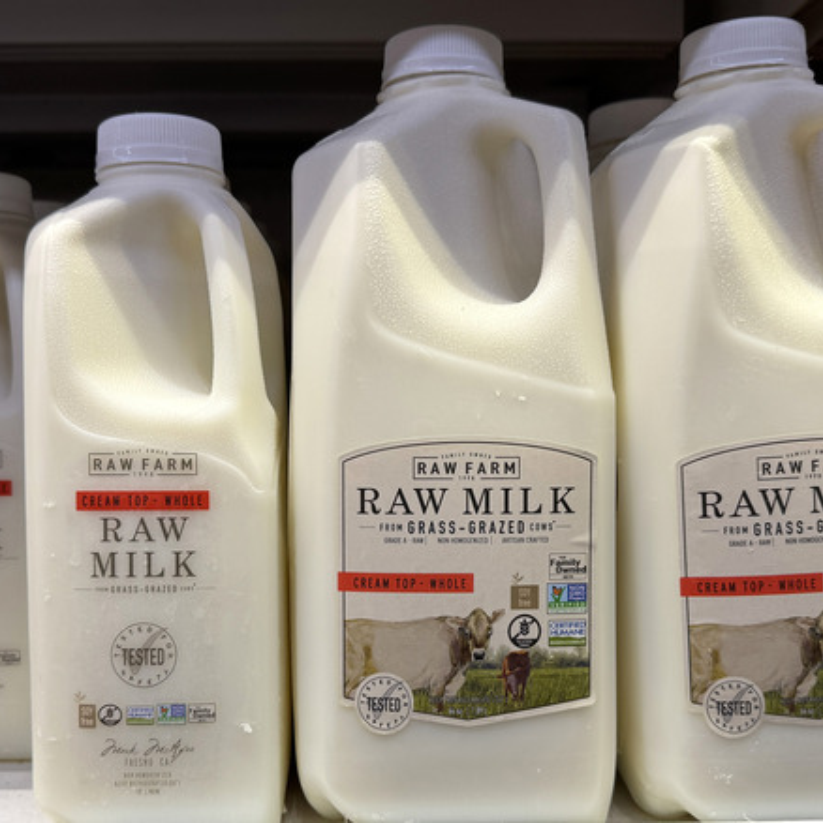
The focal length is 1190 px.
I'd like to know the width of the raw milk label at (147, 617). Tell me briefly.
Somewhere near 4.9 centimeters.
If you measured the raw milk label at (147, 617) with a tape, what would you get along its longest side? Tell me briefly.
close to 10.9 centimeters
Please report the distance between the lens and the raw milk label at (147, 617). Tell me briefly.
About 37.5 centimeters from the camera.
